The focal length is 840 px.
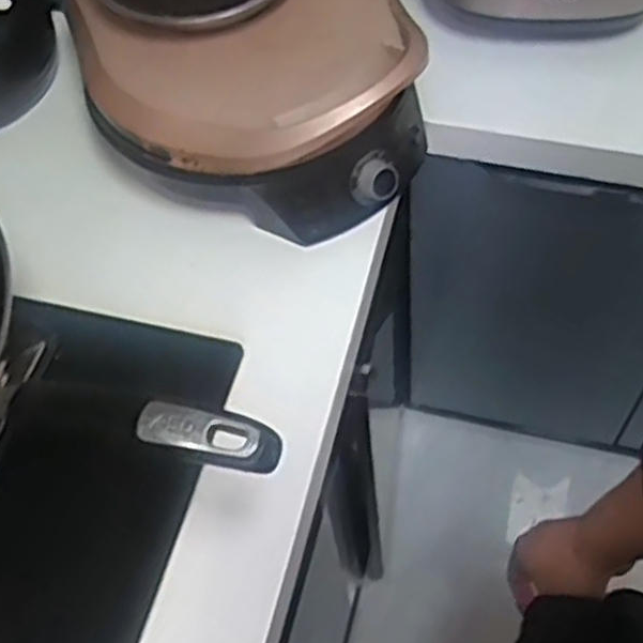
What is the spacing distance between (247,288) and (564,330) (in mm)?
643

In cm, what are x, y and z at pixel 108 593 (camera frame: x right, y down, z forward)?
(-15.7, 20.0, 66.7)

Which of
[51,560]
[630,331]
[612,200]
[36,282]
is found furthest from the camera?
[630,331]

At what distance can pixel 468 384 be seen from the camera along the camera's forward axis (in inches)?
55.95

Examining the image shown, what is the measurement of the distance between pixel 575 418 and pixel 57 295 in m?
0.953

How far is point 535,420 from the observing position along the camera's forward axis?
144.8cm

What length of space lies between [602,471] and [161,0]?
1.085 m

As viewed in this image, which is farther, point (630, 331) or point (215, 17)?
point (630, 331)

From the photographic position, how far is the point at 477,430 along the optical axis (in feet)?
4.862

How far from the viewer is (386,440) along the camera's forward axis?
4.903 ft

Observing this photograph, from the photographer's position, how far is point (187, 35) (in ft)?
2.301

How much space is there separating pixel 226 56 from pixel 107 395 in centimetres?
29.4

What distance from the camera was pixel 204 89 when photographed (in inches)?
27.18

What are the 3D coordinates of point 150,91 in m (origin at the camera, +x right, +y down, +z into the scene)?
(-0.142, -0.191, 0.691)

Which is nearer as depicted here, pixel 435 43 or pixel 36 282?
pixel 36 282

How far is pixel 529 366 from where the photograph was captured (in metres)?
1.343

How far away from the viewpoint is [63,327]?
719 millimetres

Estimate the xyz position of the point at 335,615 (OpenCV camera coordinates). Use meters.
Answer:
(0.023, 0.440, 1.335)

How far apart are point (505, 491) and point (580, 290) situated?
501 mm

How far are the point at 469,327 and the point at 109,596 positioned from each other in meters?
0.765

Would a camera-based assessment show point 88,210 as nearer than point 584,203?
Yes

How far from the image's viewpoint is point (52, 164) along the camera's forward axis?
836 millimetres

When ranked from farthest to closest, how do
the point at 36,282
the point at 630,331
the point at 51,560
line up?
the point at 630,331
the point at 36,282
the point at 51,560
